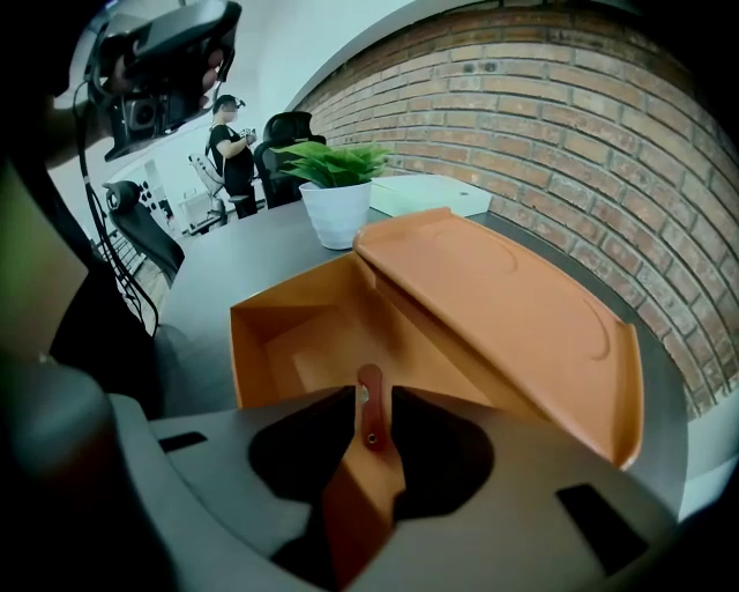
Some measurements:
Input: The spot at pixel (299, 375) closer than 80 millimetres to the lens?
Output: no
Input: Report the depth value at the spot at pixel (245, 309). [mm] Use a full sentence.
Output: Measured from the camera, the spot at pixel (245, 309) is 127 millimetres away.
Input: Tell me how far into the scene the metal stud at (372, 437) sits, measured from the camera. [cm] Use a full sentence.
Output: Relative to the camera, the metal stud at (372, 437) sits at a depth of 10.6 centimetres.
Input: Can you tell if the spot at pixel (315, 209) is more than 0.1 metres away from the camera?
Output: yes
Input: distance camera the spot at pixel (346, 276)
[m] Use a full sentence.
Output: In camera coordinates, the spot at pixel (346, 276) has a depth of 0.172 metres.
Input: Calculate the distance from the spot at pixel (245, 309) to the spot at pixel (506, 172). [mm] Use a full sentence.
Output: The distance of the spot at pixel (245, 309) from the spot at pixel (506, 172) is about 647 millimetres.
